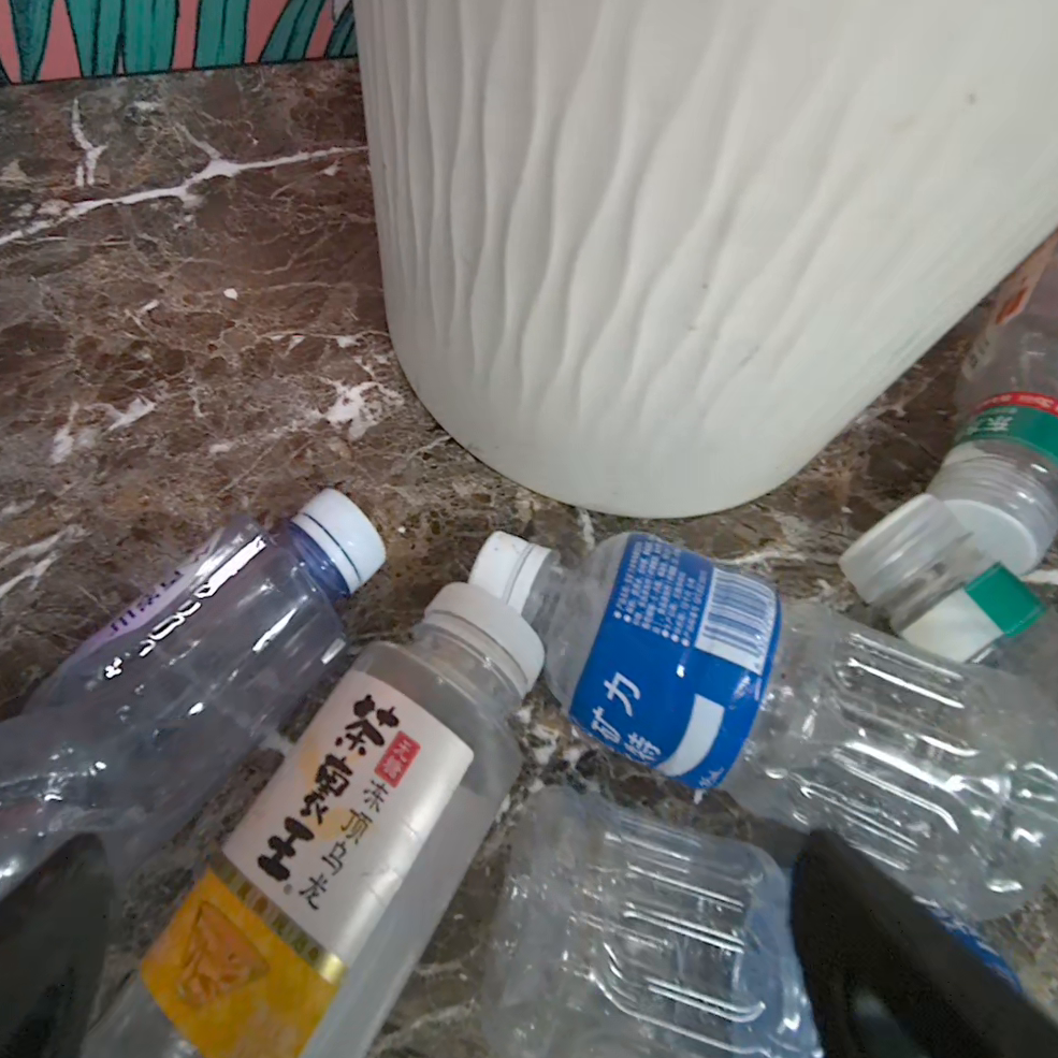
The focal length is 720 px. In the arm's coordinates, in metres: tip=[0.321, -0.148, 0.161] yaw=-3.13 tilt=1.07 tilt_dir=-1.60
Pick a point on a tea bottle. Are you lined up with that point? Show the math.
Tea bottle: at (338, 839)
Going straight down, the gripper lands at: (412, 926)
Error right in the picture: about -0.018 m
Error up in the picture: about 0.017 m
Picture right, in the arm's axes = (cos(yaw), sin(yaw)) = (cos(-3.13), sin(-3.13)) = (-1.000, -0.012)
Picture up, in the arm's axes = (-sin(yaw), cos(yaw)) = (0.012, -1.000)
Move = error right * picture right + error up * picture up = -0.018 * (-1.000, -0.012) + 0.017 * (0.012, -1.000) = (0.018, -0.017) m
Target = tip + move = (0.321, -0.148) + (0.018, -0.017) = (0.339, -0.165) m
Length of the move = sqrt(0.018^2 + (-0.017)^2) = 0.025 m
Lined up (within 0.02 m)? 0.025 >= 0.02, so no
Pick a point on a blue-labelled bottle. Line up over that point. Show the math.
Blue-labelled bottle: at (776, 694)
Going straight down, the gripper lands at: (412, 926)
Error right in the picture: about 0.096 m
Error up in the picture: about 0.048 m
Picture right, in the arm's axes = (cos(yaw), sin(yaw)) = (cos(-3.13), sin(-3.13)) = (-1.000, -0.012)
Picture up, in the arm's axes = (-sin(yaw), cos(yaw)) = (0.012, -1.000)
Move = error right * picture right + error up * picture up = 0.096 * (-1.000, -0.012) + 0.048 * (0.012, -1.000) = (-0.095, -0.049) m
Target = tip + move = (0.321, -0.148) + (-0.095, -0.049) = (0.226, -0.197) m
Length of the move = sqrt((-0.095)^2 + (-0.049)^2) = 0.107 m
Lined up before the move (within 0.02 m)? 0.107 >= 0.02, so no
